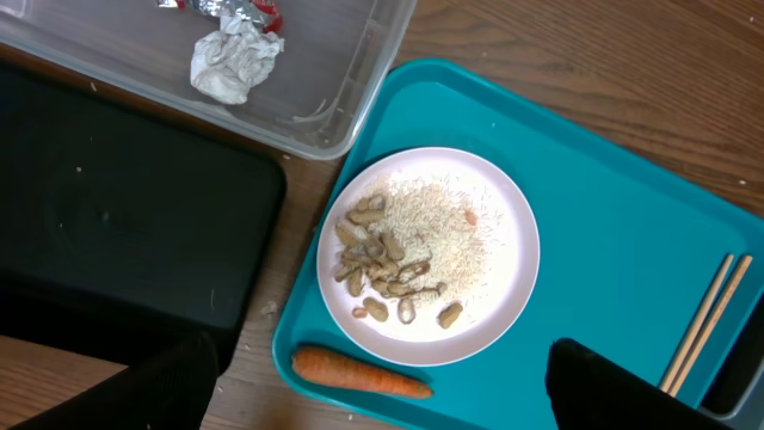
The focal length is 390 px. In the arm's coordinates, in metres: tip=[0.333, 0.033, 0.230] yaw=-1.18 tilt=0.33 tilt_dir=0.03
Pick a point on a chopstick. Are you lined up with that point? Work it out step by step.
Chopstick: pixel (744, 263)
Going straight down, the gripper lands at: (348, 216)
Gap right in the image ≈ 0.380 m
Gap up in the image ≈ -0.048 m
Image right, in the arm's axes = (cos(yaw), sin(yaw)) = (cos(-1.18), sin(-1.18)) = (0.381, -0.925)
Image up, in the arm's axes = (-sin(yaw), cos(yaw)) = (0.925, 0.381)
Move = gap right × image right + gap up × image up = 0.380 × (0.381, -0.925) + (-0.048) × (0.925, 0.381) = (0.100, -0.370) m
Goal = tip + move = (0.333, 0.033) + (0.100, -0.370) = (0.433, -0.337) m
Length of the move = √(0.100² + (-0.370)²) = 0.383 m
Lined up (within 0.02 m)? 0.383 ≥ 0.02, so no
